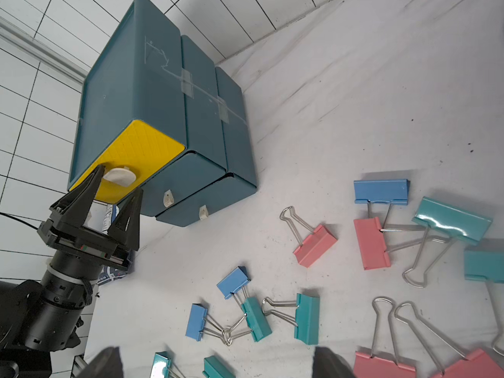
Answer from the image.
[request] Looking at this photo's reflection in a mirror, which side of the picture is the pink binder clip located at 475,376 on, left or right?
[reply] left
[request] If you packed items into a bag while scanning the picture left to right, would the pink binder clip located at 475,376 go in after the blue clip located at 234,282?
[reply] yes
